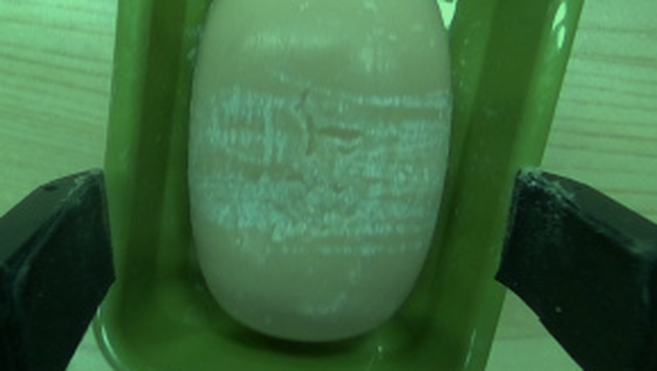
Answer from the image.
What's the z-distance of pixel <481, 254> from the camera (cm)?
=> approximately 11.6 cm
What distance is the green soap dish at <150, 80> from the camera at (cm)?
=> approximately 9.9 cm
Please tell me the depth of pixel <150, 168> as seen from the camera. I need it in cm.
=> approximately 10.9 cm
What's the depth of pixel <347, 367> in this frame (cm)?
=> approximately 12.6 cm
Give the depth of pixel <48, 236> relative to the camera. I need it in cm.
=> approximately 6.5 cm
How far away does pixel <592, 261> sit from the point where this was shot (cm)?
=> approximately 7.7 cm
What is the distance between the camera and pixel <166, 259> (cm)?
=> approximately 12.3 cm
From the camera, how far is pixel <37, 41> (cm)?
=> approximately 12.5 cm
